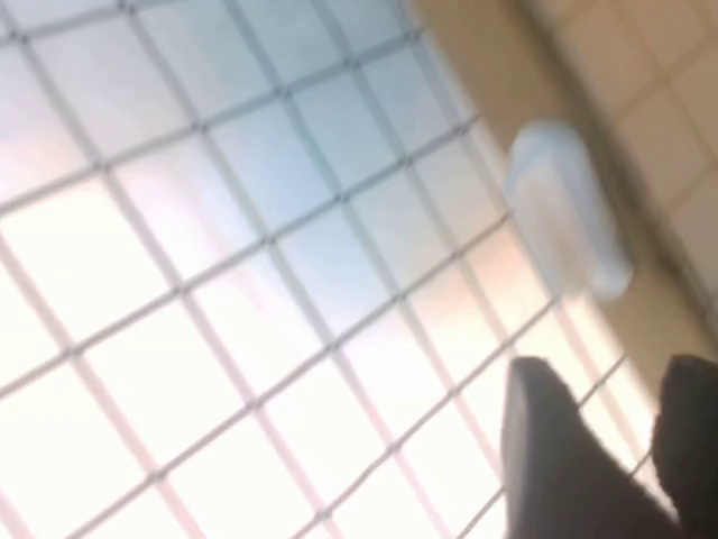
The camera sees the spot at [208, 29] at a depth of 10 in.
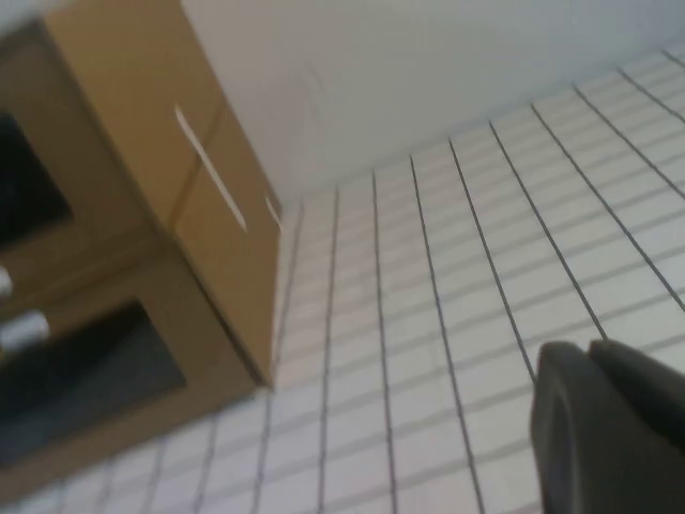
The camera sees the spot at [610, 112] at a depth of 24 in.
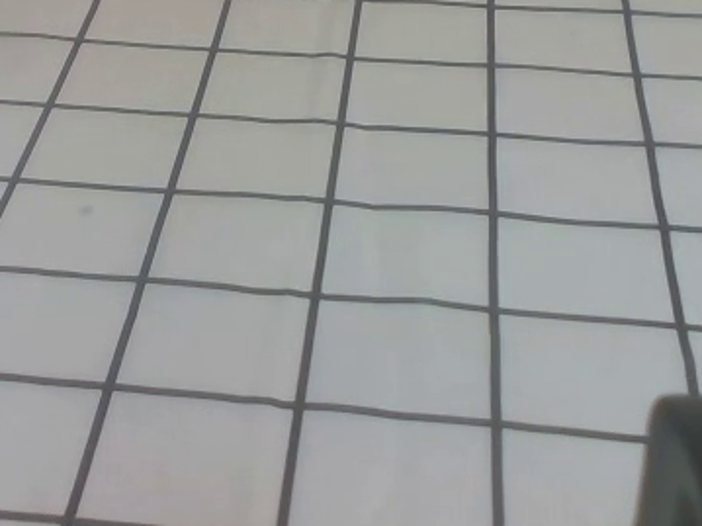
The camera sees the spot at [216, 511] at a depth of 10 in.
